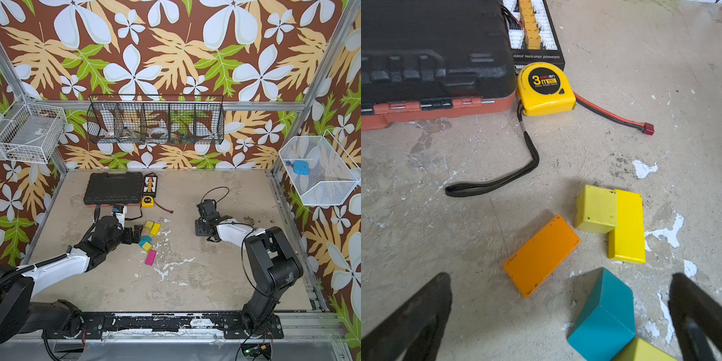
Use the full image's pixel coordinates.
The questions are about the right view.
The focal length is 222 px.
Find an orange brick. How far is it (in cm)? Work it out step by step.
Pixel: (541, 254)
Edges: (528, 240), (554, 269)
Span in the image = √((554 − 528)² + (269 − 240)²) = 39 px
Actual span ≈ 2.9 cm
Distance = focal length × actual span / span in the image = 222 × 2.9 / 39 = 16.5 cm
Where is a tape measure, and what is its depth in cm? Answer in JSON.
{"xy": [545, 90], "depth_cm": 23.3}
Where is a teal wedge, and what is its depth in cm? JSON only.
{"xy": [602, 312], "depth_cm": 15.1}
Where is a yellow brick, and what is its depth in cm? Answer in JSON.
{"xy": [627, 226], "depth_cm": 19.6}
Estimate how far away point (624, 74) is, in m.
0.310
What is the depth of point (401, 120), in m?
0.206
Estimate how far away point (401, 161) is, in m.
0.196
